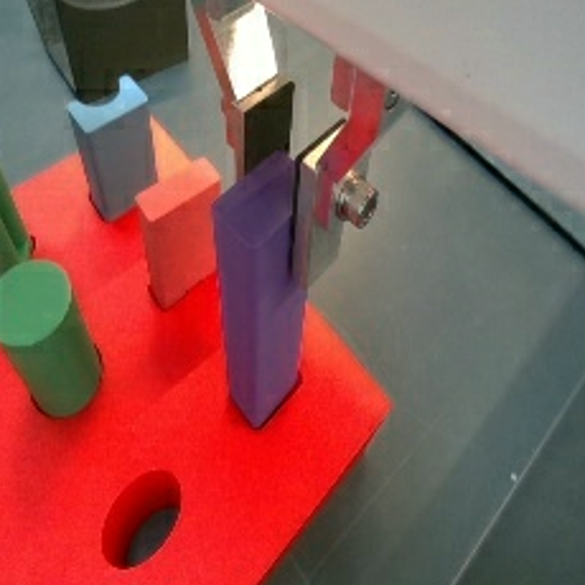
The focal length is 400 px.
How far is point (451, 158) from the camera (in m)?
0.378
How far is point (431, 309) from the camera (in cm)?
29.9
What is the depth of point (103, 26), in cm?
34.4
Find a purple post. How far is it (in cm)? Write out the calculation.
Location: (263, 306)
Opposite edges: (252, 171), (271, 414)
Span in pixels = sqrt((271 - 252)^2 + (414 - 171)^2) = 244 px
Real span: about 9.5 cm
Depth = focal length * real span / span in pixels = 400 * 9.5 / 244 = 15.6 cm
